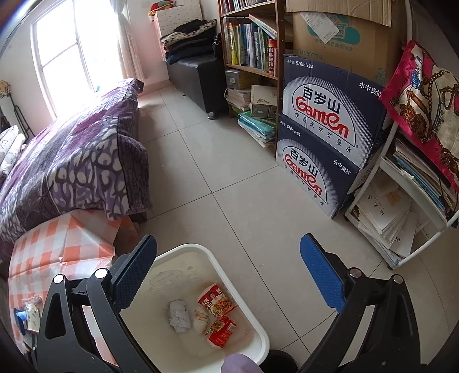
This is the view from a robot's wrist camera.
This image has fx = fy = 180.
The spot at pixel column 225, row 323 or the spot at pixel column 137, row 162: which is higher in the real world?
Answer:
the spot at pixel column 137, row 162
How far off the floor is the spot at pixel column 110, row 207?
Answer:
22.5 cm
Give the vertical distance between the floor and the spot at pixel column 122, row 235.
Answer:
5.0 cm
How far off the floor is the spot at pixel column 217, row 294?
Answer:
6.3 cm
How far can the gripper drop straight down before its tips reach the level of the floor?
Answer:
40.5 cm
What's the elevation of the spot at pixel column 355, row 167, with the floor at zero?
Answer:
24.0 cm
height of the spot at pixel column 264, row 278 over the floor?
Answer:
0.0 cm
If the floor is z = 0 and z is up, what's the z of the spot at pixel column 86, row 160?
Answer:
33.7 cm
